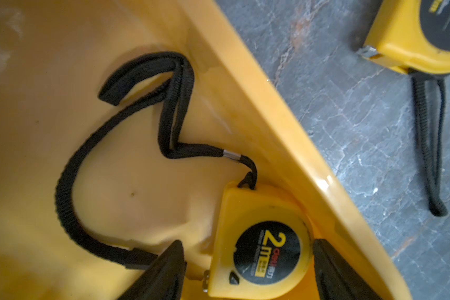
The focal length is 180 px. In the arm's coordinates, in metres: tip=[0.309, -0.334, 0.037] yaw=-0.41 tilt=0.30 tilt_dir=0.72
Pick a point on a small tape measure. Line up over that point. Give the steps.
Small tape measure: pixel (427, 36)
Spot straight below the gripper: (246, 251)
Offset right in the image ≈ 0.092 m
Offset up in the image ≈ 0.103 m
Image right, in the arm's axes = (cos(yaw), sin(yaw)) = (cos(-0.41), sin(-0.41)) = (0.917, -0.399)
Image up, in the arm's axes = (-sin(yaw), cos(yaw)) = (0.399, 0.917)
Move = offset right × image right + offset up × image up = 0.092 × (0.917, -0.399) + 0.103 × (0.399, 0.917) = (0.125, 0.058) m
Goal = tip + move = (0.309, -0.334) + (0.125, 0.058) = (0.434, -0.276) m
Distance to move = √(0.125² + 0.058²) = 0.138 m
Lined up to begin with (within 0.02 m)? 0.138 ≥ 0.02, so no
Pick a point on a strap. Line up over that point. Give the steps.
Strap: pixel (173, 93)
Spot straight below the gripper: (246, 251)
Offset right in the image ≈ -0.035 m
Offset up in the image ≈ 0.078 m
Image right, in the arm's axes = (cos(yaw), sin(yaw)) = (cos(-0.41), sin(-0.41)) = (0.917, -0.399)
Image up, in the arm's axes = (-sin(yaw), cos(yaw)) = (0.399, 0.917)
Move = offset right × image right + offset up × image up = -0.035 × (0.917, -0.399) + 0.078 × (0.399, 0.917) = (-0.001, 0.085) m
Goal = tip + move = (0.309, -0.334) + (-0.001, 0.085) = (0.308, -0.249) m
Distance to move = √((-0.001)² + 0.085²) = 0.085 m
Lined up to begin with (within 0.02 m)? 0.085 ≥ 0.02, so no
